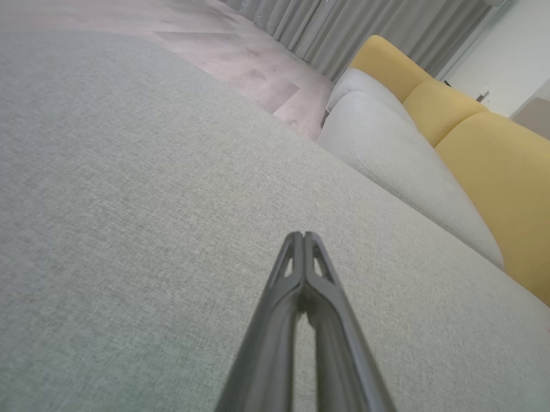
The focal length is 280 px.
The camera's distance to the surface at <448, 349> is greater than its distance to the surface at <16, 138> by 4.4 centimetres.
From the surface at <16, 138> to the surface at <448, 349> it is 35.4 centimetres.
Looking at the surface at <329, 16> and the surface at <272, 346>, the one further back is the surface at <329, 16>.
